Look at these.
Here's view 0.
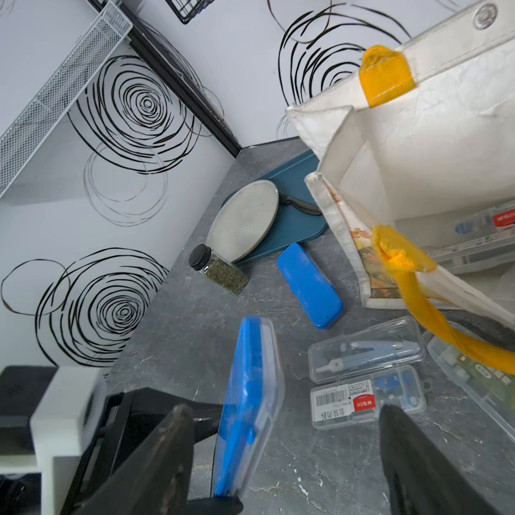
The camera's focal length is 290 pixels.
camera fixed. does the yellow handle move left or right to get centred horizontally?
left
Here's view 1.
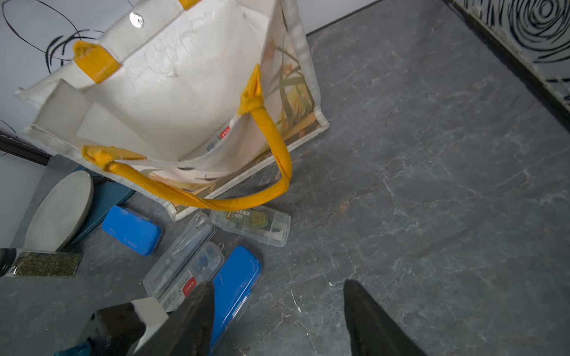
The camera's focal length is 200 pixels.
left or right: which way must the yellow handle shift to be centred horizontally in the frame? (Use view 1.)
right
